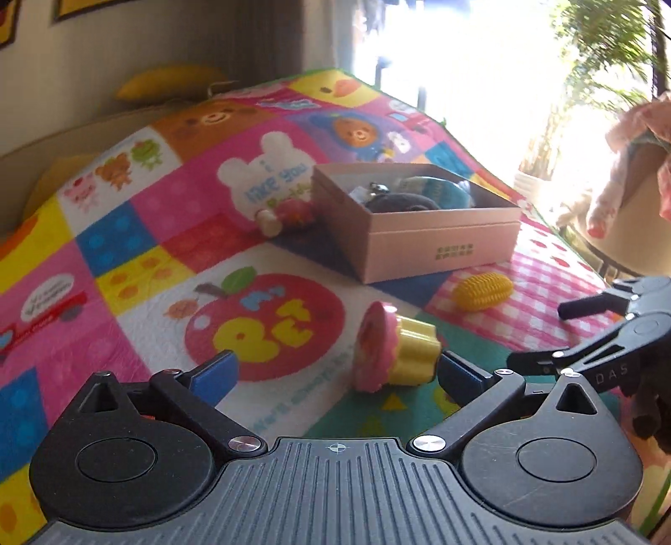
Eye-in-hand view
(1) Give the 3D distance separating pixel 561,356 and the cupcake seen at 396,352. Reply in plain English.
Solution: approx 4.2 inches
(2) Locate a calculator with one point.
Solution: I don't see any calculator in this image.
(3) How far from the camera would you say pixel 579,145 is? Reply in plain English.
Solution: Estimated at 48.0 inches.
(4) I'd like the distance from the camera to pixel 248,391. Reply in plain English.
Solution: The depth is 7.3 inches.
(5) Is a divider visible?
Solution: Nope.
